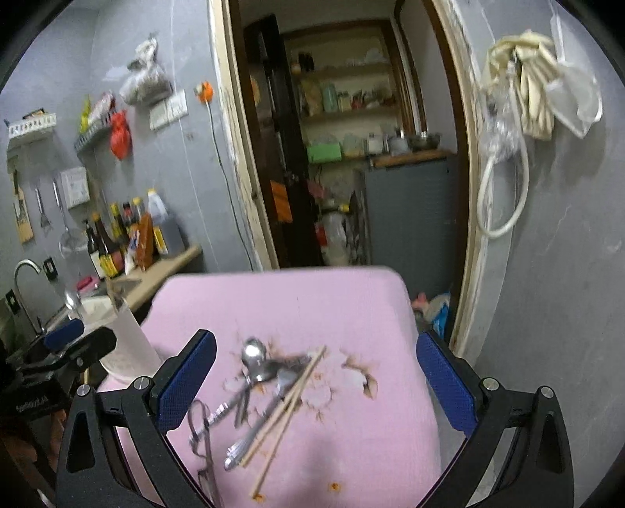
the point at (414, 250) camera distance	108.0 cm.
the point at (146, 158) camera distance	66.6 cm.
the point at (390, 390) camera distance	22.7 cm.
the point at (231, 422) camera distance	21.6 cm.
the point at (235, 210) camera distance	72.3 cm.
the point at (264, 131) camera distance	126.2 cm.
